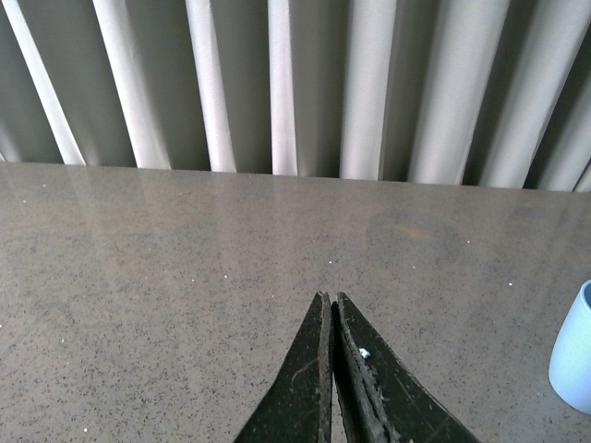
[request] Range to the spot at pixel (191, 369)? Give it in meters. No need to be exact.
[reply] 0.35 meters
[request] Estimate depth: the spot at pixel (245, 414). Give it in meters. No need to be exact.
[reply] 0.31 meters
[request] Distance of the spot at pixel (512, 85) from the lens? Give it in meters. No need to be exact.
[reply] 0.59 meters
